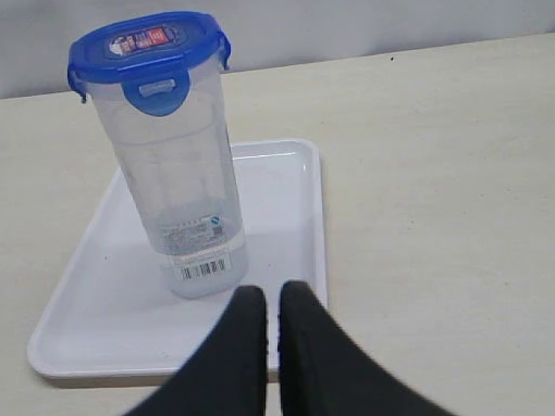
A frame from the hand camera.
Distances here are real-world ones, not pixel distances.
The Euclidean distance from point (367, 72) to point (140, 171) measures 0.441 m.
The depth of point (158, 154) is 0.295 m.
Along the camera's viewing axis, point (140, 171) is 0.302 m out.
